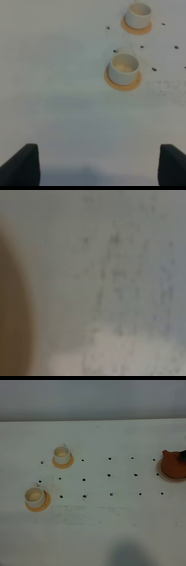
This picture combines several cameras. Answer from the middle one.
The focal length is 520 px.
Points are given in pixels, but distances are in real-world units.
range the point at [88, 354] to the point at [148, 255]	3.7 centimetres.
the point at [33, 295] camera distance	16.0 centimetres.
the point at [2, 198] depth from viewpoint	15.4 centimetres.
